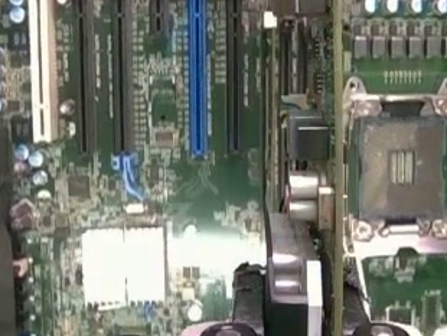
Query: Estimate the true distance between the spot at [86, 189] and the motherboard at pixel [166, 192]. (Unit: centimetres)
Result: 4.3 cm
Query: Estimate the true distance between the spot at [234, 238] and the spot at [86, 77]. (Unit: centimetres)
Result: 12.0 cm
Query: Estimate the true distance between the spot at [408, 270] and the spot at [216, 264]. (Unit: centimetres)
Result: 11.1 cm
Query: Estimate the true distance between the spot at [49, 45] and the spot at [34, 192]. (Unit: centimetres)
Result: 8.1 cm
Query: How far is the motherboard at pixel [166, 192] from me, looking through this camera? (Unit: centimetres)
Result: 32.2 cm
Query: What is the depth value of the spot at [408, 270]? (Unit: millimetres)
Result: 330 mm
